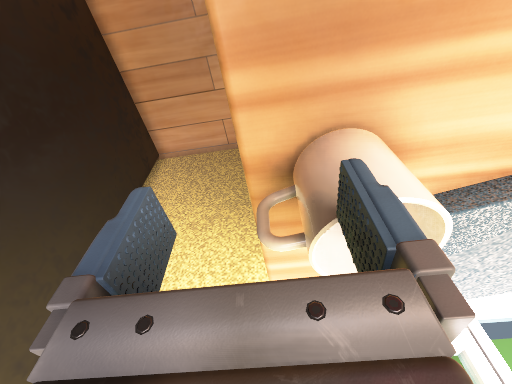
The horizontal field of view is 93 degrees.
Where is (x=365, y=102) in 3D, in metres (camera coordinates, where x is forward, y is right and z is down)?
(0.189, 0.086, -0.070)

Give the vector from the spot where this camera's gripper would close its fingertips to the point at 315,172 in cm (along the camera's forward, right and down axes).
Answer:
(4.7, 4.8, -1.9)

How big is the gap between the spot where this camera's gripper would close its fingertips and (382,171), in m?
0.086

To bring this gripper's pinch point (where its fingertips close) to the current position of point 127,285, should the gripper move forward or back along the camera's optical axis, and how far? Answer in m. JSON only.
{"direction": "back", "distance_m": 0.035}

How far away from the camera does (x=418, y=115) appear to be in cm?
19.6

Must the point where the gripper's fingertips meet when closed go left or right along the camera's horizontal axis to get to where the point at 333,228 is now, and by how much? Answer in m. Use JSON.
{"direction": "right", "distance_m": 0.075}

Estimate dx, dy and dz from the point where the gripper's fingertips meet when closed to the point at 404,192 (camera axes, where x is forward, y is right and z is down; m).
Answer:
(0.003, 0.086, -0.005)

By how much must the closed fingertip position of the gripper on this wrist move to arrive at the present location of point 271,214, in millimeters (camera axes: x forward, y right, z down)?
(137, 21, 20)

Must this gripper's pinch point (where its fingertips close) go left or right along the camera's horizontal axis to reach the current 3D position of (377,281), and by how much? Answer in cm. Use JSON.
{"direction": "right", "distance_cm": 3.4}

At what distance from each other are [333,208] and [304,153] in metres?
0.074

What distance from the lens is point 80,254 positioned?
574mm

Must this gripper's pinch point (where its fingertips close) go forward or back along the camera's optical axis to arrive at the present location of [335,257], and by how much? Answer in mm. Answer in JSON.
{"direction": "forward", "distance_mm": 68}

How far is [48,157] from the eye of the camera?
20.60 inches

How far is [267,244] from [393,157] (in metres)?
0.108

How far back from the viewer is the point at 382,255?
7.9 centimetres

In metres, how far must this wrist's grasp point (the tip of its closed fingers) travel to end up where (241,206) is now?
0.596

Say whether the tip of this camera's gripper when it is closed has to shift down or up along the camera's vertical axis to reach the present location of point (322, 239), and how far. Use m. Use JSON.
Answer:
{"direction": "down", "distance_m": 0.036}

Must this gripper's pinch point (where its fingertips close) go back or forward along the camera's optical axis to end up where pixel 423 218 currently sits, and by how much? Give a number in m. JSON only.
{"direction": "forward", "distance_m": 0.042}

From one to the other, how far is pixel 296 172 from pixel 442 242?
0.371ft

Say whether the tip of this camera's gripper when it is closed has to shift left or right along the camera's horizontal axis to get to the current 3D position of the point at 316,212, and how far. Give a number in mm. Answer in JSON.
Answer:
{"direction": "right", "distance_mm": 43}
